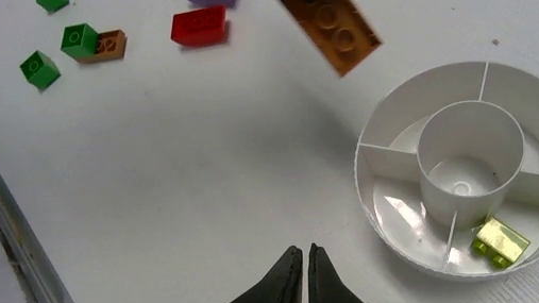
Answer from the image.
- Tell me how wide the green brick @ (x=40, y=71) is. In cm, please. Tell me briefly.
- The green brick @ (x=40, y=71) is roughly 3.8 centimeters across.
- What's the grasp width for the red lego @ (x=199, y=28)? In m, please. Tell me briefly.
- To grasp the red lego @ (x=199, y=28), the gripper must open about 0.039 meters.
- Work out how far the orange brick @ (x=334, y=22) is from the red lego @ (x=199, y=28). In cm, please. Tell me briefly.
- Taking depth into account, the orange brick @ (x=334, y=22) and the red lego @ (x=199, y=28) are 27.4 centimeters apart.
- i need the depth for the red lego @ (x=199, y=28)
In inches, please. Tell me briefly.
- The camera sees the red lego @ (x=199, y=28) at a depth of 17.9 inches.
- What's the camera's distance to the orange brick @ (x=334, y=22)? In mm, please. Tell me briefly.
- The distance between the lens and the orange brick @ (x=334, y=22) is 239 millimeters.
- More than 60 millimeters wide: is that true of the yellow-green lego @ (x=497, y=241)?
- No.
